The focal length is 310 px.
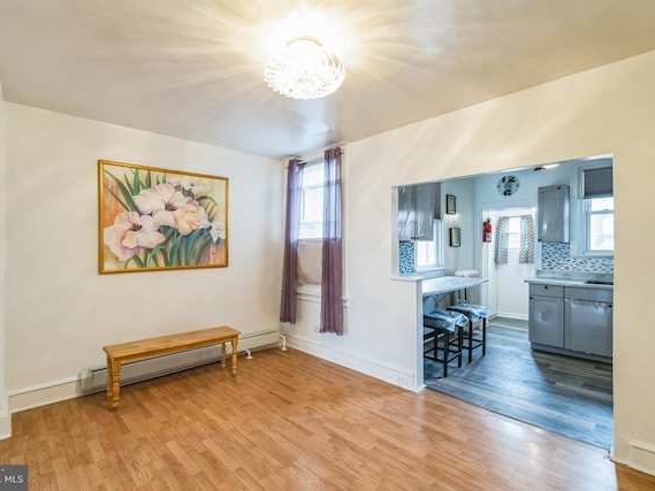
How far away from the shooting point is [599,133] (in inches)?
82.5

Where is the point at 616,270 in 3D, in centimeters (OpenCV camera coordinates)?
(184, 16, 206)

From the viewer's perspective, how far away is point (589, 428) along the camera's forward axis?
2384 mm

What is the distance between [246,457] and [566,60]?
3.24 meters

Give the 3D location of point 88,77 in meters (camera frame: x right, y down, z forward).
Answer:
(-1.66, -1.16, 2.10)

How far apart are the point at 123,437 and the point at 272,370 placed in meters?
1.52

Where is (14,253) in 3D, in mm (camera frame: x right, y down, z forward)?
(-2583, 67, 2472)

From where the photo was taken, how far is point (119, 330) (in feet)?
9.78

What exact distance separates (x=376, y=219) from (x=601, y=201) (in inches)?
127

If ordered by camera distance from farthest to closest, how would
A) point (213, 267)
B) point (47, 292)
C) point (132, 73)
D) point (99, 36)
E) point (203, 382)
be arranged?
point (213, 267) > point (203, 382) > point (47, 292) > point (132, 73) > point (99, 36)

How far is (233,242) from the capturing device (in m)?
3.86

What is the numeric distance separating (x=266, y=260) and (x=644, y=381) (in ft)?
11.8

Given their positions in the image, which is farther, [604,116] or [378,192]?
[378,192]

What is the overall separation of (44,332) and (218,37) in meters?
2.80

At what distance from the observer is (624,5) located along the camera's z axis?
154cm

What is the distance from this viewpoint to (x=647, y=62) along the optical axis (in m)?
1.94

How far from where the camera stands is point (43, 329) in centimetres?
260

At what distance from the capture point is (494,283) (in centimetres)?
597

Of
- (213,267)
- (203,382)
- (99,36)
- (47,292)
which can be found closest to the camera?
(99,36)

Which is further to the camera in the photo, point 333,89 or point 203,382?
point 203,382

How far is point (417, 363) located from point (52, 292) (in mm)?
3349

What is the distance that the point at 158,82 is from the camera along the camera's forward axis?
7.14ft

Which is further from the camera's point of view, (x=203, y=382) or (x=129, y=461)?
(x=203, y=382)
